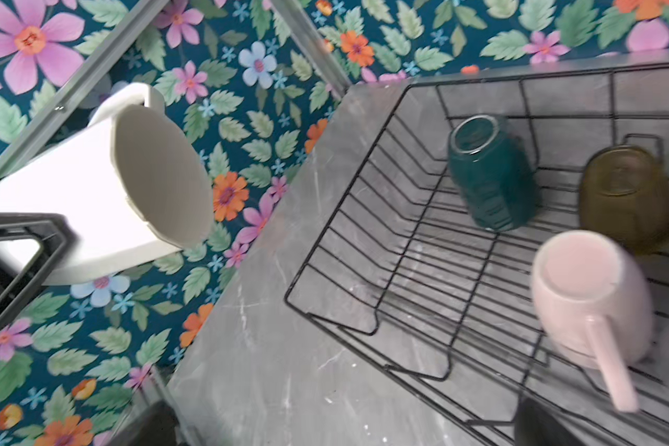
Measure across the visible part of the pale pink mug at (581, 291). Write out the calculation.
Physical span ≈ 11.1 cm
Edges: (538, 249), (645, 353)
Apparent span = √((645 - 538)² + (353 - 249)²) = 149 px
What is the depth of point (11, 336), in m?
0.576
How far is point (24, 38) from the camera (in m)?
0.528
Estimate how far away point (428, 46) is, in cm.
66.4
